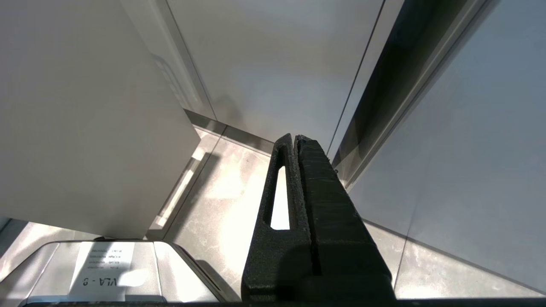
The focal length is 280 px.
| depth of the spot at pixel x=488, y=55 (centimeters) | 23 |
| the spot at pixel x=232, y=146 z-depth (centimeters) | 87 |
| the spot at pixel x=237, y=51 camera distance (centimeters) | 49 |
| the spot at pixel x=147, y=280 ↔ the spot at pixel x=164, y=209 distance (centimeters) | 34 |
